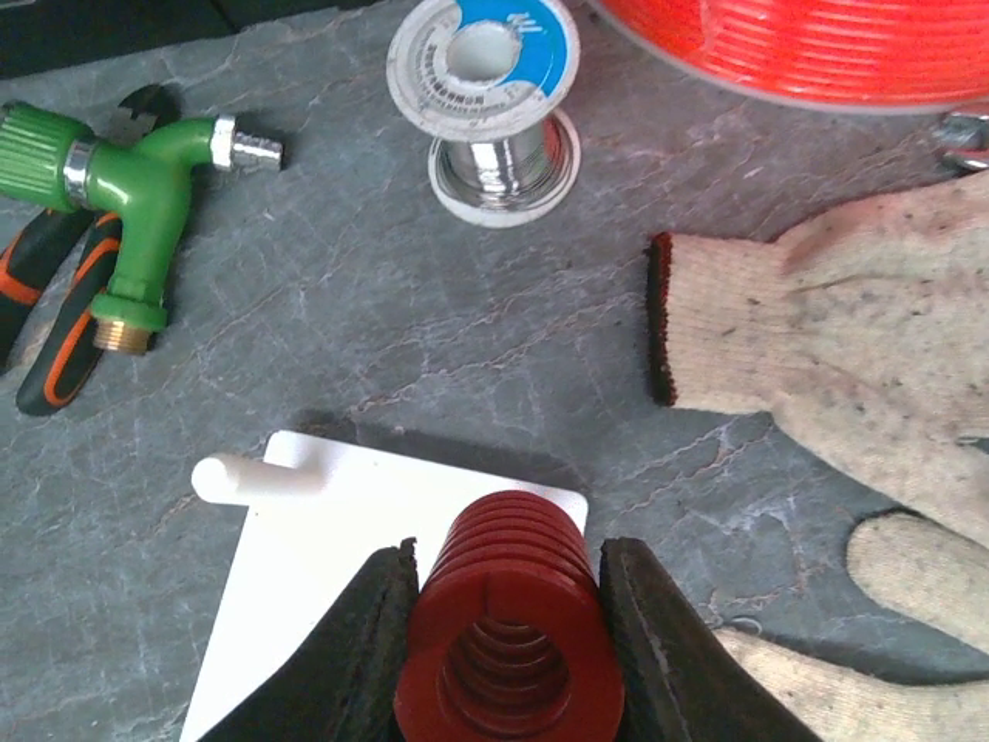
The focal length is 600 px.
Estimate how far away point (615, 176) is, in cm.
24.8
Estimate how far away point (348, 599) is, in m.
0.07
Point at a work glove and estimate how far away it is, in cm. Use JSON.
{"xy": [846, 328], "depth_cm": 21.0}
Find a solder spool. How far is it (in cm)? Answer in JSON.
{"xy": [482, 70], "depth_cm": 19.8}
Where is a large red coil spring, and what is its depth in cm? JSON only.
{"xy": [510, 660], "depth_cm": 9.4}
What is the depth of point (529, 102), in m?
0.19
